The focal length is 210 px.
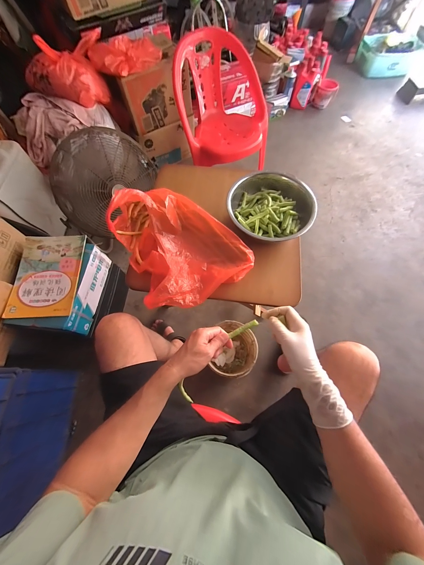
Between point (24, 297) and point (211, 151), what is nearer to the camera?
point (24, 297)

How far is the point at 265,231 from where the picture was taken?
602 mm

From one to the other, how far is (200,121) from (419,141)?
5.704 ft

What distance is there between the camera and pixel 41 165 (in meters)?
0.996

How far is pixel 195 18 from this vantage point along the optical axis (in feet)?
4.340

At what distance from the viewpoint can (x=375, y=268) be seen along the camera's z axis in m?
1.125

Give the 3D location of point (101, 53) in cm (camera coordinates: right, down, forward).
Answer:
(-48.5, -100.3, 91.3)

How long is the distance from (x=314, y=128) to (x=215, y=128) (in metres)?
0.960

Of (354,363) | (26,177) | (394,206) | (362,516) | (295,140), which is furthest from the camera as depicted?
(295,140)

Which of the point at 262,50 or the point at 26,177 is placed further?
the point at 262,50

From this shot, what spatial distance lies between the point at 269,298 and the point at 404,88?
2.556 m

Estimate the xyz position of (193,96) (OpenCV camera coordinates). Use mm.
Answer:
(-107, -1070, 1202)

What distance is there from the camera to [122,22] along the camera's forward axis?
98.5cm

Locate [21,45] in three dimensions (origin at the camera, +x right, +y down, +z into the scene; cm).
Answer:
(-94.7, -117.7, 103.8)

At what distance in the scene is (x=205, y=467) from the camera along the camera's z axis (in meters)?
0.301

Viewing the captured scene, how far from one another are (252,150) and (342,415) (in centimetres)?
123.6

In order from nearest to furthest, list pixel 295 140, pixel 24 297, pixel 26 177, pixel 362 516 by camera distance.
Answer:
pixel 362 516 < pixel 24 297 < pixel 26 177 < pixel 295 140

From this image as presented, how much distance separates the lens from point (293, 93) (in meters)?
1.665

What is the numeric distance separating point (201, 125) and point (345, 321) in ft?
4.137

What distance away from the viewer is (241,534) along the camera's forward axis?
20.6 centimetres

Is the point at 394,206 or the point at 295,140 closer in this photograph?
the point at 394,206

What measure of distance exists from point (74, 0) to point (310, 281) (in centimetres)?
159.4

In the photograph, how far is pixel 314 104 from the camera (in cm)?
177.0
